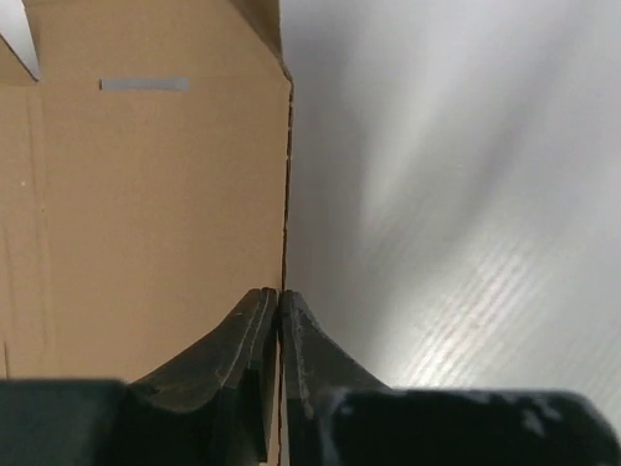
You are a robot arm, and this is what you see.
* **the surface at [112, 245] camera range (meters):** 0.218
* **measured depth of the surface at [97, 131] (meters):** 0.215
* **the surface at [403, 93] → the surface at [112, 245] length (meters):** 0.151
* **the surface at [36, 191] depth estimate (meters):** 0.222
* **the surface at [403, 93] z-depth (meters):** 0.230
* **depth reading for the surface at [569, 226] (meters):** 0.225
